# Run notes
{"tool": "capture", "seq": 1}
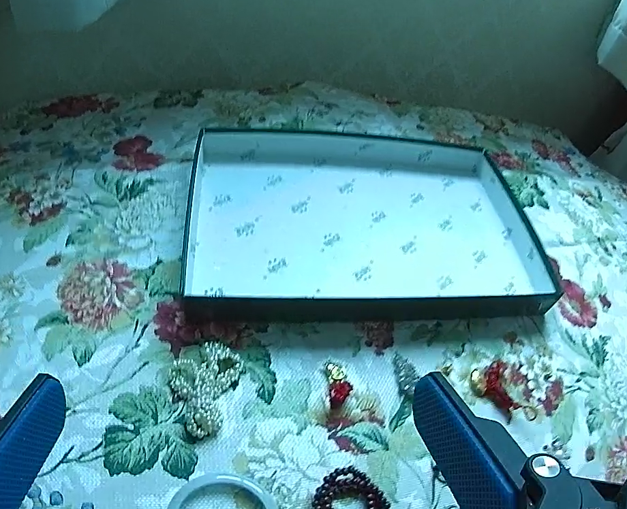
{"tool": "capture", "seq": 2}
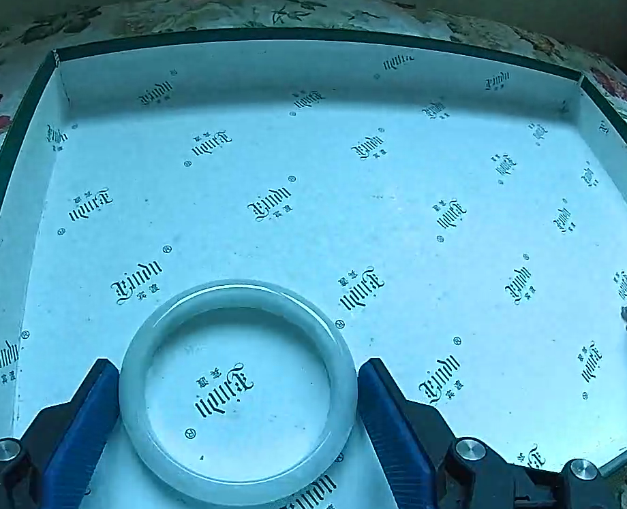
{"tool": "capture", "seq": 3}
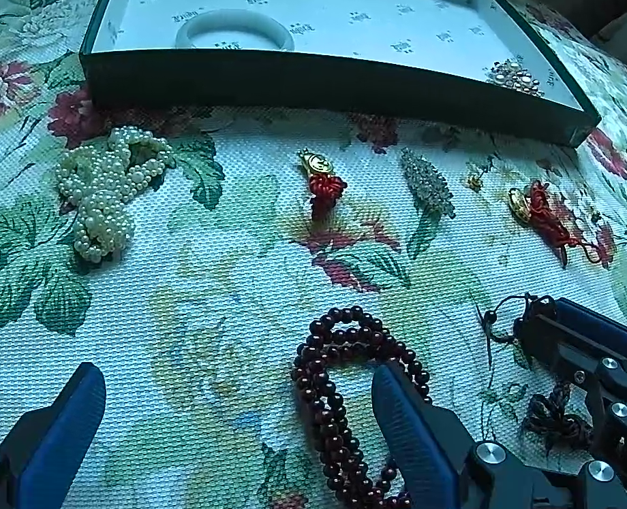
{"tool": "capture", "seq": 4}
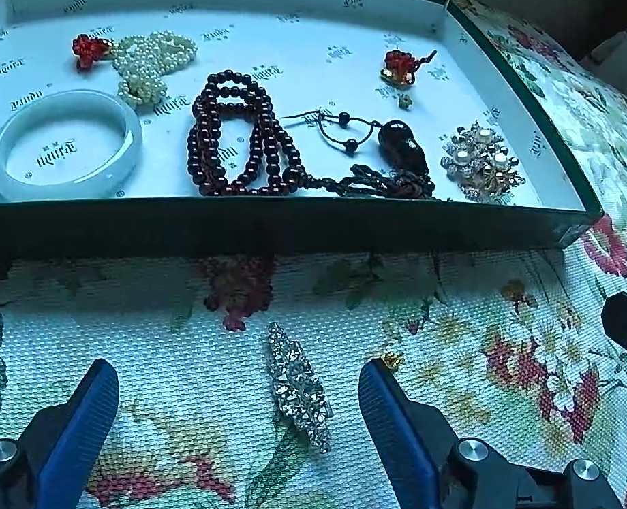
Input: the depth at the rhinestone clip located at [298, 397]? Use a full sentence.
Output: Relative to the camera, the rhinestone clip located at [298, 397] sits at a depth of 12.7cm.
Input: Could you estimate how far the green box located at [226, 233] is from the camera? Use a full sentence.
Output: The estimated depth of the green box located at [226, 233] from the camera is 13.7cm.
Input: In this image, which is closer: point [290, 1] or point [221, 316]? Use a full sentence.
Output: Of point [290, 1] and point [221, 316], the lower depth value goes to point [221, 316].
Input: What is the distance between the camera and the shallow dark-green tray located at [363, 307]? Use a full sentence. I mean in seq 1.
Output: The shallow dark-green tray located at [363, 307] has a depth from the camera of 30.4cm.
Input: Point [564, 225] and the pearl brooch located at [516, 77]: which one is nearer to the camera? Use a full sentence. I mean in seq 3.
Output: Weighing point [564, 225] against the pearl brooch located at [516, 77] for camera distance, the nearer is point [564, 225].
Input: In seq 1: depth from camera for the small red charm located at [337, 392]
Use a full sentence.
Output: The image puts the small red charm located at [337, 392] at a depth of 27.0cm.
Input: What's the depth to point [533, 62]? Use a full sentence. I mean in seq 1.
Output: From the lens, point [533, 62] is about 65.7cm away.
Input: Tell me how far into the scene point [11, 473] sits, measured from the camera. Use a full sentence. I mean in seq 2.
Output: Measured from the camera, point [11, 473] is 5.7cm away.
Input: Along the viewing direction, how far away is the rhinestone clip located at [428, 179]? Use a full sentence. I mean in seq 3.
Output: From where the picture was taken, the rhinestone clip located at [428, 179] is about 19.4cm away.
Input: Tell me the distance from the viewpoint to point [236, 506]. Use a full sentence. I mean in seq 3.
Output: The image puts point [236, 506] at a depth of 11.6cm.
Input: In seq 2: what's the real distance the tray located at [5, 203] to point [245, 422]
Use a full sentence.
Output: The direct distance between the tray located at [5, 203] and point [245, 422] works out to 10.9cm.
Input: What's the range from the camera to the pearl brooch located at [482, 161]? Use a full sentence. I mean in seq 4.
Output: The distance between the lens and the pearl brooch located at [482, 161] is 20.0cm.
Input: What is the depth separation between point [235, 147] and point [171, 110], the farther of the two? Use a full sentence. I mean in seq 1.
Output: Relative to the camera, point [171, 110] is deeper than point [235, 147] by 9.1cm.
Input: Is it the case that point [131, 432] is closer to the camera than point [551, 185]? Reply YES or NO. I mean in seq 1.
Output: YES.
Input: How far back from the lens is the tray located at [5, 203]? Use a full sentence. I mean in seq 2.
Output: The image puts the tray located at [5, 203] at a depth of 11.4cm.
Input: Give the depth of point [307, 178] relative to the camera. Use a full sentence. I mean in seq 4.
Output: Relative to the camera, point [307, 178] sits at a depth of 16.4cm.
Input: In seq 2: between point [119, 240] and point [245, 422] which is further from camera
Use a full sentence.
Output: Measured from the camera, the farther of point [119, 240] and point [245, 422] is point [119, 240].
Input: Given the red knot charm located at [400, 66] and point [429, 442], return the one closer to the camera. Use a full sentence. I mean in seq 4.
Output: For the red knot charm located at [400, 66] versus point [429, 442], closer to the camera is point [429, 442].
